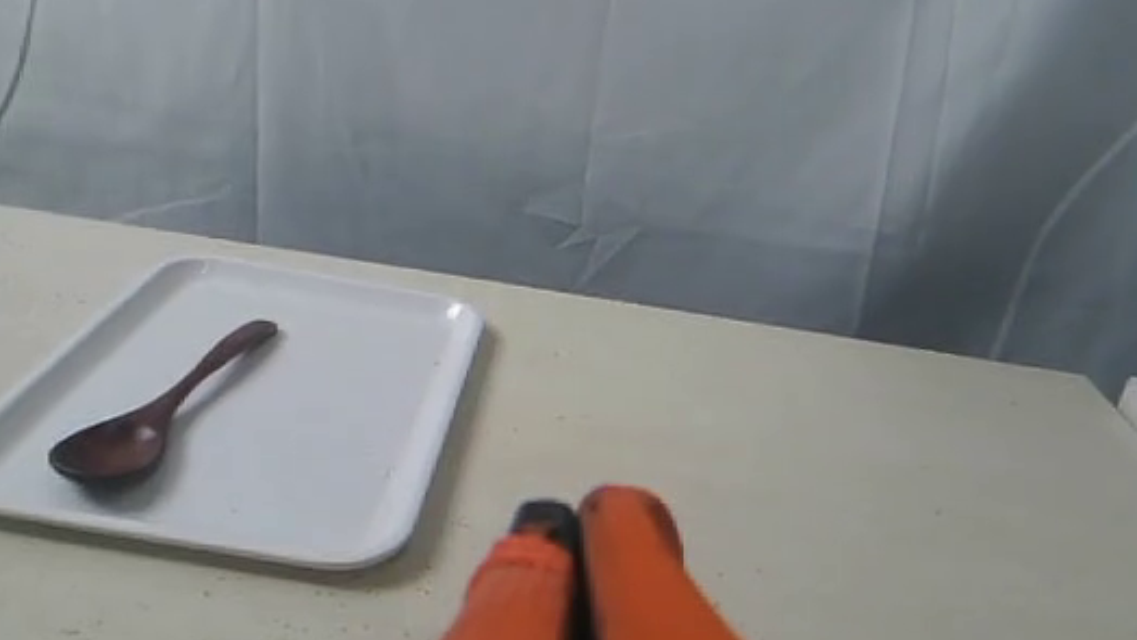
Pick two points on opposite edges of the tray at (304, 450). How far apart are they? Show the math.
Physical size ~ 19.3 cm
Opposite edges: (32, 374), (441, 443)
Apparent size = sqrt((441 - 32)**2 + (443 - 374)**2) = 415 px
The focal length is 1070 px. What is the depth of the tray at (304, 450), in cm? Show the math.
Distance from the camera = focal length * physical size / apparent size = 1070 * 19.3 / 415 = 49.8 cm
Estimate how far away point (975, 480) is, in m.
0.569
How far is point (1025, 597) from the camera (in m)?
0.483
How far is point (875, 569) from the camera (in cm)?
48.4
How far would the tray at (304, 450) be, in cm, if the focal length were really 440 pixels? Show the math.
Distance from the camera = focal length * physical size / apparent size = 440 * 19.3 / 415 = 20.5 cm
